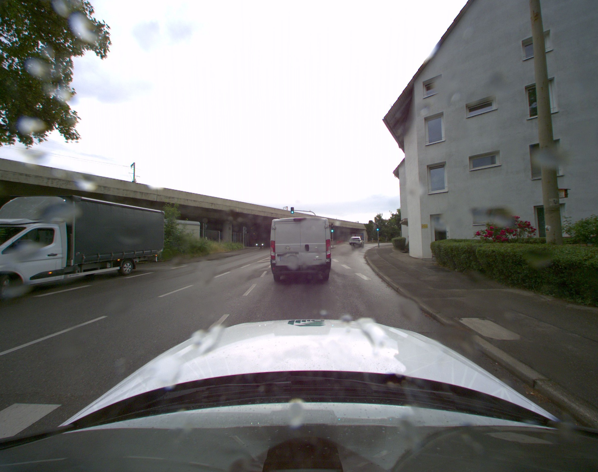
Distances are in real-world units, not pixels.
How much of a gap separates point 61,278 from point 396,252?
18.7 meters

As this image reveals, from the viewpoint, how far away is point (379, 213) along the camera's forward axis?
79.9 m

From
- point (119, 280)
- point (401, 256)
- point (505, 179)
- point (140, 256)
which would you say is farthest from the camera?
point (401, 256)

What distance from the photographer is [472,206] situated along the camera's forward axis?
11106 millimetres

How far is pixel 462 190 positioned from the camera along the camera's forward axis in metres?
11.4

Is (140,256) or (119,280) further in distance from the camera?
(140,256)

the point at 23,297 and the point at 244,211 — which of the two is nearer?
the point at 23,297

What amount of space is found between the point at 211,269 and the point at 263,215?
2793cm

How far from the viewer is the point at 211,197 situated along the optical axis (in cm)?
3185

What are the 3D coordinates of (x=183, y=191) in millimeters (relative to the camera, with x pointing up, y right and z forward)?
(5505, -15460, 28946)

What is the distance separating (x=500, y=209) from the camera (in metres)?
10.6

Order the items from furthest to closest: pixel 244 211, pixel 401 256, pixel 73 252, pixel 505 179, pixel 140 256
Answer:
pixel 244 211 > pixel 401 256 > pixel 140 256 > pixel 505 179 > pixel 73 252

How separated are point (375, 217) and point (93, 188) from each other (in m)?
74.0

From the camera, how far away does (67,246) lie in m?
7.89

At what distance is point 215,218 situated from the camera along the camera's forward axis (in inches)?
1409

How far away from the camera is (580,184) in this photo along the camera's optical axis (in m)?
9.03

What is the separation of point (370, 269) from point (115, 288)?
9750 mm

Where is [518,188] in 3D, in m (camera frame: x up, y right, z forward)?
(2.06, 9.75, 10.13)

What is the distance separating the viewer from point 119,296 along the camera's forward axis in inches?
249

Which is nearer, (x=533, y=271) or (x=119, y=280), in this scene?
(x=533, y=271)

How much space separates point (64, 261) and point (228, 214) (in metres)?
29.5

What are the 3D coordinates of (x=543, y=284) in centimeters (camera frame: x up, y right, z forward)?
(-108, 524, 487)

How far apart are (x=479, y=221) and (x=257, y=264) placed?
39.1 ft
